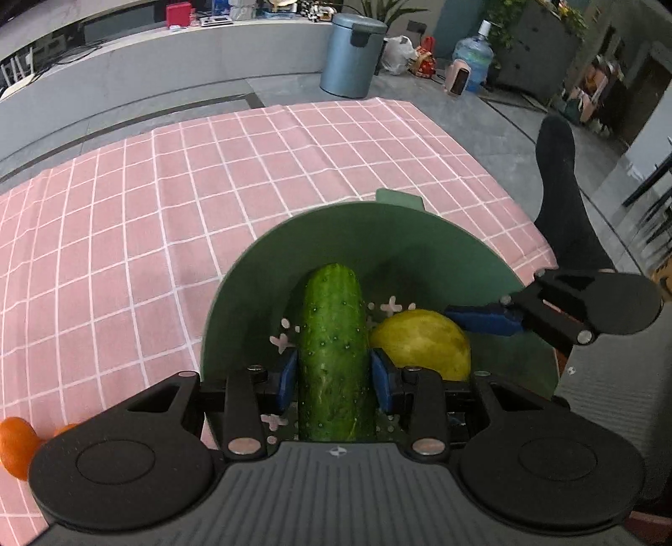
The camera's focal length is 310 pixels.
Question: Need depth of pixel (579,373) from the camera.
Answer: 9 centimetres

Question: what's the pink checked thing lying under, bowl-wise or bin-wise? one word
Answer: bowl

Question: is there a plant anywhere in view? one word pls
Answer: yes

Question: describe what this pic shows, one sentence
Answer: A black two-finger gripper is around a cucumber in a green colander that also holds a yellow fruit, on a pink checked cloth with orange fruit at the left and a room with a bin and water bottle behind.

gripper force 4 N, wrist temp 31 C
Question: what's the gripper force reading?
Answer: 4 N

